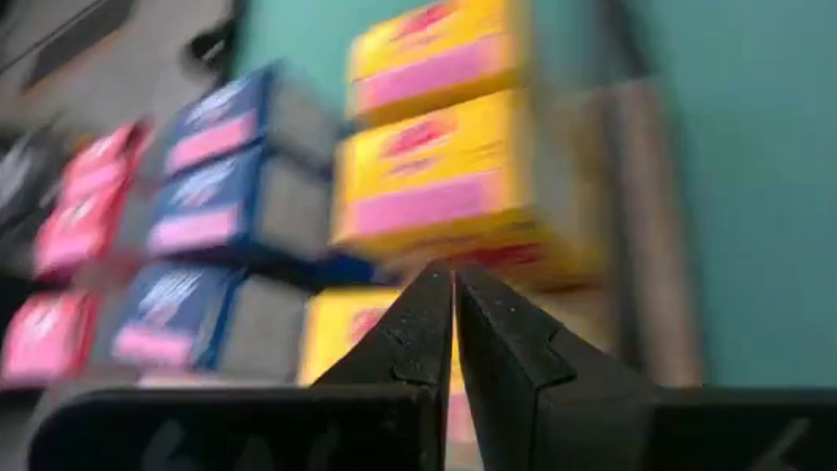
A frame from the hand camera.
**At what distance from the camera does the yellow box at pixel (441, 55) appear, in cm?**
17.9 cm

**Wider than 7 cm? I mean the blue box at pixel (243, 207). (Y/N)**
N

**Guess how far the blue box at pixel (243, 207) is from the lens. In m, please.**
0.213 m

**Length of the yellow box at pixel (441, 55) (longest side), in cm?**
7.0 cm

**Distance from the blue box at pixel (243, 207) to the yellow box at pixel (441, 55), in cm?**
10.4 cm

